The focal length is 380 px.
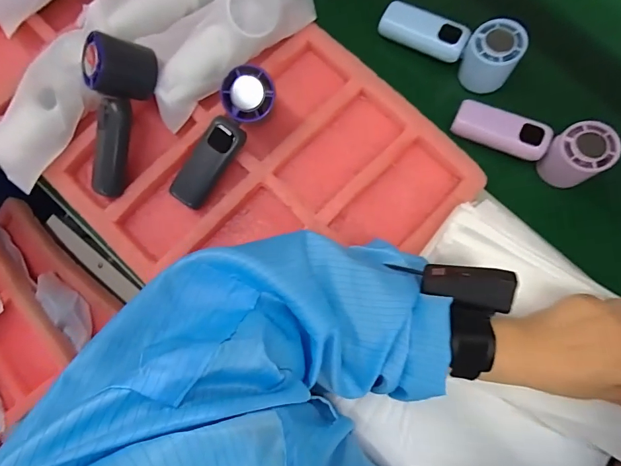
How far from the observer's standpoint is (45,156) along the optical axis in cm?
37.7

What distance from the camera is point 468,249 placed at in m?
0.376

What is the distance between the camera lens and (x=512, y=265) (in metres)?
0.379

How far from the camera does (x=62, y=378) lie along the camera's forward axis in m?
0.202

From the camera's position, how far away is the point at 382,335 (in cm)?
29.7

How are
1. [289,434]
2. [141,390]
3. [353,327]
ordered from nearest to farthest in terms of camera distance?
[141,390] → [289,434] → [353,327]

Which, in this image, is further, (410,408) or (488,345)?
(410,408)

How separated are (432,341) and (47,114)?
420mm

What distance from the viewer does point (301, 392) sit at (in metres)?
0.258

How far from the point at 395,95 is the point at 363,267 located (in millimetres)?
210

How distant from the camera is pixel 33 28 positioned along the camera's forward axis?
15.91 inches

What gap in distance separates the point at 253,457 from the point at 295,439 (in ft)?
0.103

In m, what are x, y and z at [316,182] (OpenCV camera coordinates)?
(0.005, -0.056, 0.426)

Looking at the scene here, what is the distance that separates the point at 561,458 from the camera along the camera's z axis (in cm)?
37.4

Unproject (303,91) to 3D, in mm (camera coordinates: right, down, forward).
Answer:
(-9, -160, 433)

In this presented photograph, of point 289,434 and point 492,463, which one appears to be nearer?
point 289,434

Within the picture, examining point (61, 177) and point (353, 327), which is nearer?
point (353, 327)

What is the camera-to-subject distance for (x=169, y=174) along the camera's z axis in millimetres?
410

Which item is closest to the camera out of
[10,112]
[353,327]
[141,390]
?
[141,390]

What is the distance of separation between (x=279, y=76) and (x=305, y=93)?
35 millimetres

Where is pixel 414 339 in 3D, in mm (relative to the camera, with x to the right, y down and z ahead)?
(82, 84, 310)

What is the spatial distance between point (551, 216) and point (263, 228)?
0.408m

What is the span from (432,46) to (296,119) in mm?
172
